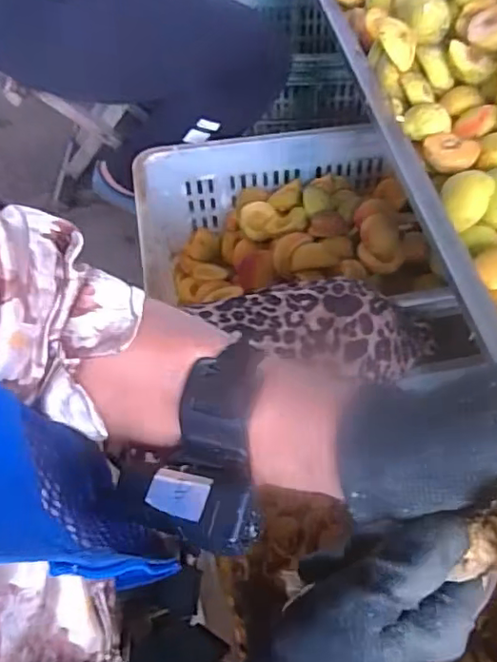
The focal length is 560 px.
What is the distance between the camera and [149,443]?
293 mm

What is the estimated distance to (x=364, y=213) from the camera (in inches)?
29.82

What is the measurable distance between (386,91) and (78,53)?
56.4cm

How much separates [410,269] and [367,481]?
0.604m

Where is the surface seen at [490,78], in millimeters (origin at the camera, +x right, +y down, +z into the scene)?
(263, -261, 587)

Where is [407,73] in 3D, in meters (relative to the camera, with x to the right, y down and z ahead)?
(0.180, -0.273, 0.613)

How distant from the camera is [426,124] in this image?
0.571 meters

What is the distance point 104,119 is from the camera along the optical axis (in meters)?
1.111

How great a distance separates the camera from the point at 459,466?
0.698ft

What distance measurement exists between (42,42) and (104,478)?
0.875 metres

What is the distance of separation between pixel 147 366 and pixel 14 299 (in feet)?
0.215

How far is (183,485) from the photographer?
0.849 feet

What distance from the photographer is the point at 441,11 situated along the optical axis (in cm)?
64.2

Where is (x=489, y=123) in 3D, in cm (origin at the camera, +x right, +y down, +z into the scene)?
(24.7, -20.2, 55.1)

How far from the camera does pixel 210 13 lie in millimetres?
924

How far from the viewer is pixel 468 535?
229mm
